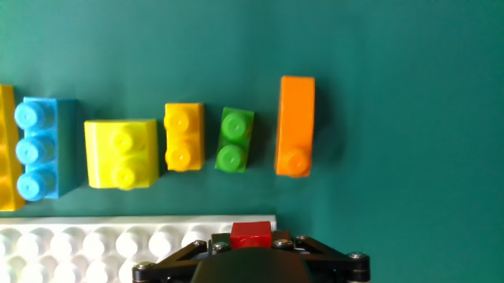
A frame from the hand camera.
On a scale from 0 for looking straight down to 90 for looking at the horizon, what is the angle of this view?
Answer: 8°.
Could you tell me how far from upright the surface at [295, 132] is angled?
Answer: 79°.
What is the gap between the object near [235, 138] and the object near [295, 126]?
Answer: 0.9 inches.
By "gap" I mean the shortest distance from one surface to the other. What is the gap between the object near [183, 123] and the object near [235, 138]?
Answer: 0.5 inches.
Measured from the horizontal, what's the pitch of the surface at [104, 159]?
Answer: 9°.
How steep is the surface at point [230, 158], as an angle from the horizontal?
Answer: 5°.
